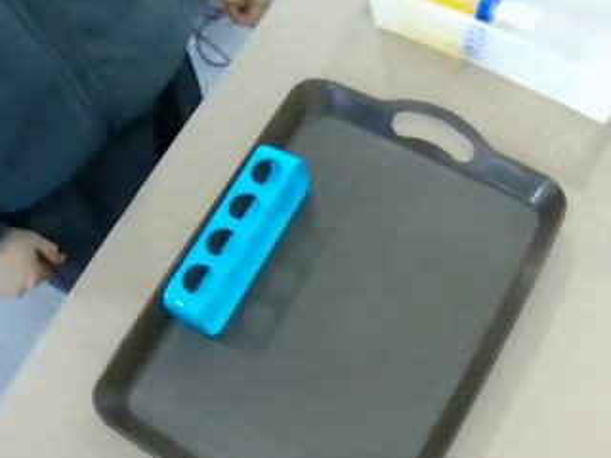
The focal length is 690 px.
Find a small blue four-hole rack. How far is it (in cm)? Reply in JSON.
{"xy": [237, 235], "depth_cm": 58.4}
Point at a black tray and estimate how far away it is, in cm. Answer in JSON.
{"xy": [398, 352], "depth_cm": 57.7}
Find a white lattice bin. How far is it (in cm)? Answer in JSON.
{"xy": [579, 8], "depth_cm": 64.7}
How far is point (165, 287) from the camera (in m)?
0.612
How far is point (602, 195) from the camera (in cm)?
58.0
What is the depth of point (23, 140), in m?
0.656
